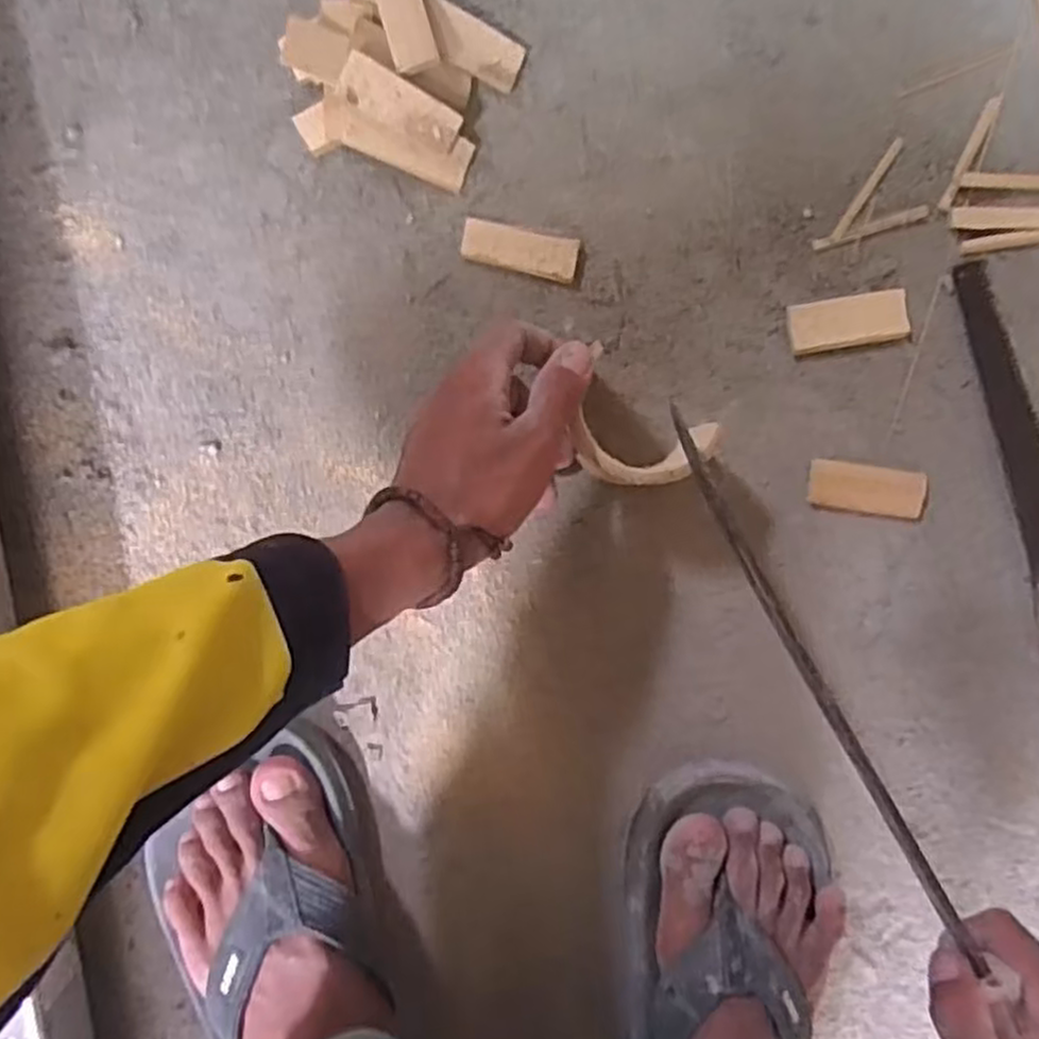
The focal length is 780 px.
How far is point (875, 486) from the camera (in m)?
0.433
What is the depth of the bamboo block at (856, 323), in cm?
42.9
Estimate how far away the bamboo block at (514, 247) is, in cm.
41.9
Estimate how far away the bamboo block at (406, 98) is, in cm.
39.2
